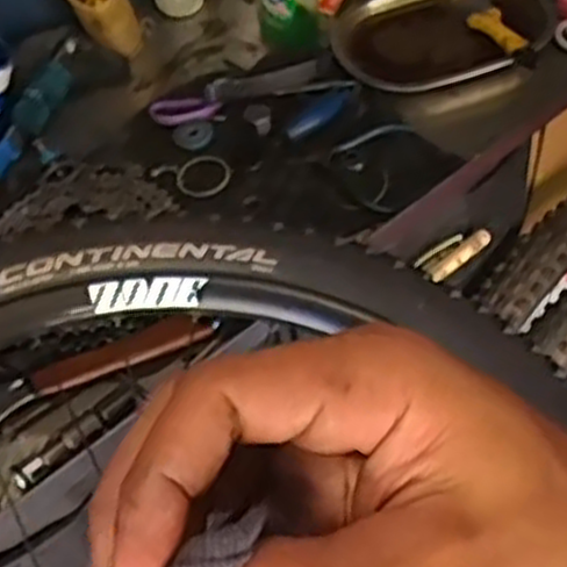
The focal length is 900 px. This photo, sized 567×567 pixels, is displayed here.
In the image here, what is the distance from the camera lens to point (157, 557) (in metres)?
0.194

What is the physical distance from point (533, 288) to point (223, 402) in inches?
31.39

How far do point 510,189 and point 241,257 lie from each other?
426 mm

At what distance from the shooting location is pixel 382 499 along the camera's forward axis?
0.715 ft

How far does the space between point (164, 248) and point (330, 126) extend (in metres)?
0.251

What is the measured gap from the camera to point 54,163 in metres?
0.841

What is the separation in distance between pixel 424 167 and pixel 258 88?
0.617 feet

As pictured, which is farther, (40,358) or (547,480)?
(40,358)

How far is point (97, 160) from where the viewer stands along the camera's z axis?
2.866 feet

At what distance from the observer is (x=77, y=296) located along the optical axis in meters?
0.657

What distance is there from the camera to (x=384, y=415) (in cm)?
21.1

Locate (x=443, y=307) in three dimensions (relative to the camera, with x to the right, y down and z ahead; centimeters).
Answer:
(11.8, 1.7, 65.8)

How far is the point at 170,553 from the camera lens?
196 mm

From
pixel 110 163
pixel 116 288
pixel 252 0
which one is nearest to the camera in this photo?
pixel 116 288

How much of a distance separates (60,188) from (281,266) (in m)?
0.256

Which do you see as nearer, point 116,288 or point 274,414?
point 274,414

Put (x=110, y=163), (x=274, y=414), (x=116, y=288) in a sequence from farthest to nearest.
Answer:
1. (x=110, y=163)
2. (x=116, y=288)
3. (x=274, y=414)

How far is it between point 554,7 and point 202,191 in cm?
41.8

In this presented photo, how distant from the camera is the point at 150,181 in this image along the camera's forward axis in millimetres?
822

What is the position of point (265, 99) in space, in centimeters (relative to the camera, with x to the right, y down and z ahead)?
(-1.7, -17.8, 86.8)

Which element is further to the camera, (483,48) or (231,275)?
(483,48)

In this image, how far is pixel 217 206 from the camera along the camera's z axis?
2.684 feet

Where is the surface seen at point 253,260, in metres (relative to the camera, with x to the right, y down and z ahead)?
(-0.022, -0.017, 0.669)
